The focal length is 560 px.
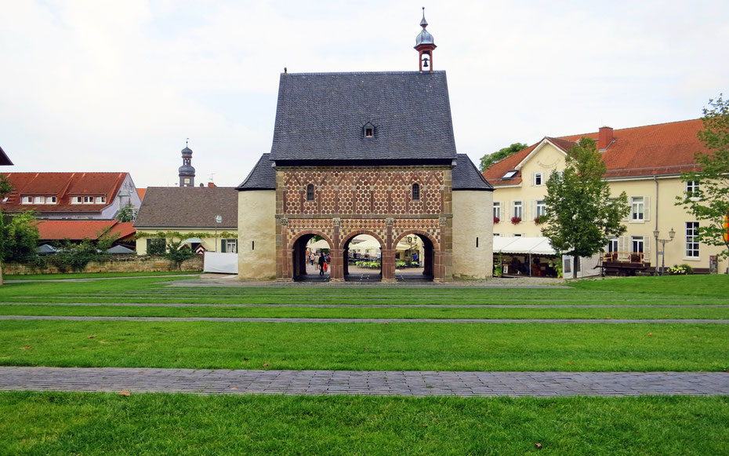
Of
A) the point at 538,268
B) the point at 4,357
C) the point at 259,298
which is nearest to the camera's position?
the point at 4,357

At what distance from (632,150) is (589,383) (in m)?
44.4

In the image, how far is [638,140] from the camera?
160 ft

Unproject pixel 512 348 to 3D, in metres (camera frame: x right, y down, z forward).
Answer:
(2.98, 2.42, 11.32)

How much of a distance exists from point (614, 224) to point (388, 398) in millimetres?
29914

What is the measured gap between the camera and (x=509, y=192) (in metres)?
54.8

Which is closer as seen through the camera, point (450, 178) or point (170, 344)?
point (170, 344)

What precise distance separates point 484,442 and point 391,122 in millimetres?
31031

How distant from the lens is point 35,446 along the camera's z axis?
5.93 m

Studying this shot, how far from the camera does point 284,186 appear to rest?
3491cm

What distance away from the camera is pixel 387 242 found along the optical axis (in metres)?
34.7

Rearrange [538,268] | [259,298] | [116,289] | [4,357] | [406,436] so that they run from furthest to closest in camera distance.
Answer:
[538,268], [116,289], [259,298], [4,357], [406,436]

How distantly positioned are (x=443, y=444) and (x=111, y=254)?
45079mm

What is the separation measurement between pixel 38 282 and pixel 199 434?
3362 cm

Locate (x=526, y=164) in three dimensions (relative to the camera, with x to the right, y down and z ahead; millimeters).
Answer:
(15229, -5974, 52812)

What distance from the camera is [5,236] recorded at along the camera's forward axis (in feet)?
137

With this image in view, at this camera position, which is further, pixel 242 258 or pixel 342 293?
pixel 242 258

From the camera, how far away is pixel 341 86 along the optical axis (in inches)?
1480

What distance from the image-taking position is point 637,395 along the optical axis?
775cm

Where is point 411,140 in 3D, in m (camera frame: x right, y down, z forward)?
(2.91, -5.42, 34.97)

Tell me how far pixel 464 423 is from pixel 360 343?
17.4ft

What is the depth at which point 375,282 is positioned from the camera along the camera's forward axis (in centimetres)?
3419

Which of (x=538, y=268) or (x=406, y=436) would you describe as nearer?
(x=406, y=436)
